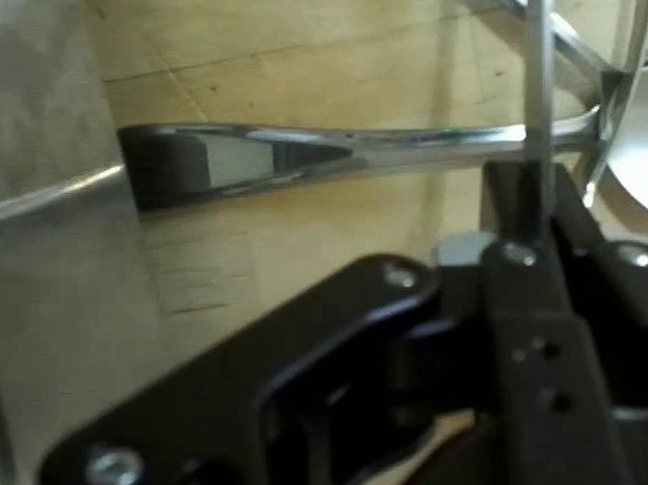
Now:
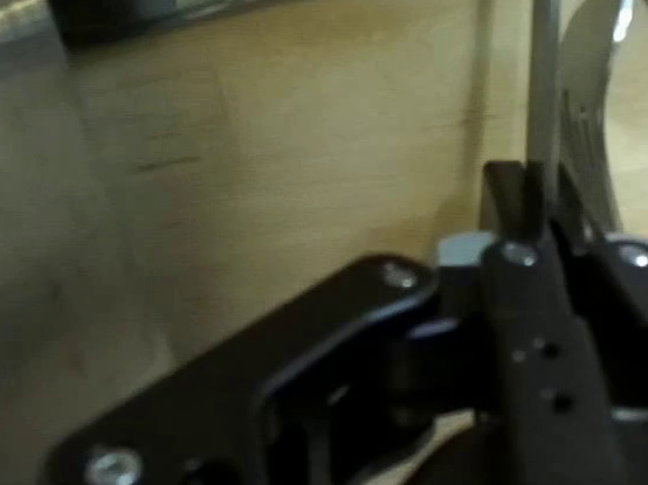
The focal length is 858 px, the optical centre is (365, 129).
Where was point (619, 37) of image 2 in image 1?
hidden
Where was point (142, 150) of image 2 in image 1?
[179, 296]
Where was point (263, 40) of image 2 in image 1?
[288, 212]
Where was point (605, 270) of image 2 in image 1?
on the gripper
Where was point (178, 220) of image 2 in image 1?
hidden
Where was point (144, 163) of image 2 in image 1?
[180, 307]
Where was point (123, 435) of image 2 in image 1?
on the gripper
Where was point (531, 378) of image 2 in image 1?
on the gripper
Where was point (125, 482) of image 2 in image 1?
on the gripper
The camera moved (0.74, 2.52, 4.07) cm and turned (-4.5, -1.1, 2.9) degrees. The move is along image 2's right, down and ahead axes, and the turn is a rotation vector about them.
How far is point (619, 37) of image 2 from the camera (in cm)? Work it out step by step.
Match in image 1: hidden, so can't triangulate
Estimated depth: about 18.7 cm
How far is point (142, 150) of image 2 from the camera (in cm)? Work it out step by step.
Match in image 1: (179, 296)
Lens distortion: small
Without the rotation = (179, 296) rotated by (4.5, 1.1, -2.9) degrees = (205, 235)
Shift in y = 235 - 150 = 85 px
Pixels from centre = 235 - 129 = 106 px
Depth = (focal length * move down - pixels from centre * move ahead) / shift = (858 * 2.52 - 106 * 4.07) / 85 = (2162.16 - 431.42) / 85 = 1730.74 / 85 = 20.4 cm
